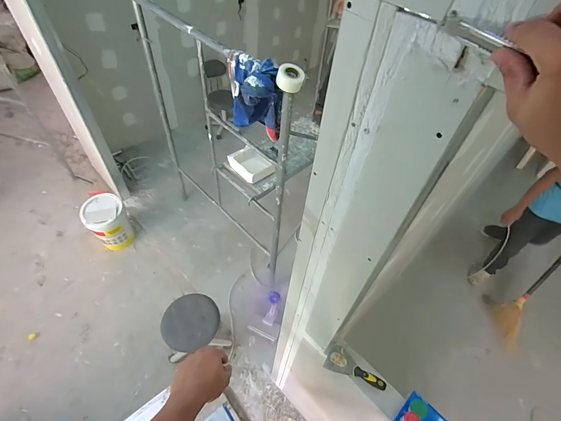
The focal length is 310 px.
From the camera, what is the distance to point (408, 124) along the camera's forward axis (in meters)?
0.419

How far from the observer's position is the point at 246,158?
212.0 cm

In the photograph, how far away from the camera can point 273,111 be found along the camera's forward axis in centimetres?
134.1

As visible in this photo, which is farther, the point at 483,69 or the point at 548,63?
the point at 483,69

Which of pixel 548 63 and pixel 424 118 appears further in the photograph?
pixel 424 118

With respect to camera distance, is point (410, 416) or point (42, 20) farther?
point (42, 20)

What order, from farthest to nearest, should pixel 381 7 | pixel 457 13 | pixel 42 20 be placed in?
1. pixel 42 20
2. pixel 381 7
3. pixel 457 13

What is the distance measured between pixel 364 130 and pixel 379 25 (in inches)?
5.55

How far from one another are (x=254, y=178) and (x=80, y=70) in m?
1.544

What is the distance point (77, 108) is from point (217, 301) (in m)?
1.822

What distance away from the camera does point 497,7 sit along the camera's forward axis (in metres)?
0.295

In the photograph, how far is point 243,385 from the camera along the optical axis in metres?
2.117

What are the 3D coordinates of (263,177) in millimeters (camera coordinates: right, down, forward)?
(-111, -214, 2020)

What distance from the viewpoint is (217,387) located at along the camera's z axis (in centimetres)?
55.3

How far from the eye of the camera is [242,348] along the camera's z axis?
2247 mm

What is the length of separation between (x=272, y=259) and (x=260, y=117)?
3.646ft

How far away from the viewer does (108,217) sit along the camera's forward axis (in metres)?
2.509

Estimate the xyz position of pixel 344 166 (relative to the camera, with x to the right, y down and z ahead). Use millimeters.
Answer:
(113, -78, 547)

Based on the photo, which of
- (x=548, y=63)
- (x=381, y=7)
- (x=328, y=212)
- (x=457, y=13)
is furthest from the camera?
(x=328, y=212)

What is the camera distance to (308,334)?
1113 mm

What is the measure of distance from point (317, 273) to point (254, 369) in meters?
1.635

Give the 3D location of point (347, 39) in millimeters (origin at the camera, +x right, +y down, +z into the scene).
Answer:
(89, -227, 416)

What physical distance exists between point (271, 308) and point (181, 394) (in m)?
1.751
